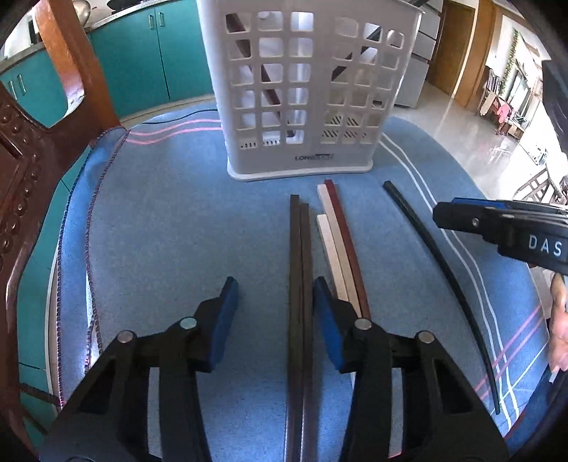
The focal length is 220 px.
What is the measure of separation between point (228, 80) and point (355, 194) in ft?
0.42

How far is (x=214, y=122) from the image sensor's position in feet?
0.72

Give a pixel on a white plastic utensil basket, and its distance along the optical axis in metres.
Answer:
[305, 89], 0.118 metres

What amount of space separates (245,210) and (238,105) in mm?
75

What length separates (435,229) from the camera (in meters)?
0.15

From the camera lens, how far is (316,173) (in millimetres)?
181

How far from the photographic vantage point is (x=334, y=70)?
0.350 ft

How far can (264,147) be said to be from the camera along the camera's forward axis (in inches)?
6.16

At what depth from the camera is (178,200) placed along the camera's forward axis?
0.524 feet

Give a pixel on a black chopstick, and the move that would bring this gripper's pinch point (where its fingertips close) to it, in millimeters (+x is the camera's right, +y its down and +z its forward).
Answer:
(440, 263), offset (126, -9, -1)

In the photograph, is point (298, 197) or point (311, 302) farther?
point (298, 197)

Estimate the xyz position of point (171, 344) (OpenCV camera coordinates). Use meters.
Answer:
(-0.036, 0.041, 0.063)

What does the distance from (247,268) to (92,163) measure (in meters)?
0.18

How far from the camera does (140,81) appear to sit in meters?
0.93

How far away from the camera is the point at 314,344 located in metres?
0.11

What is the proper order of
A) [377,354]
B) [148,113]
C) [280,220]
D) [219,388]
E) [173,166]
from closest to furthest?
[377,354]
[219,388]
[280,220]
[173,166]
[148,113]

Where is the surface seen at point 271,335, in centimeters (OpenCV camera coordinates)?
(-0.2, 5.8, 11.0)

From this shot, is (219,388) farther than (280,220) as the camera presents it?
No

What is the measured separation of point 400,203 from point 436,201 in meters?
0.05
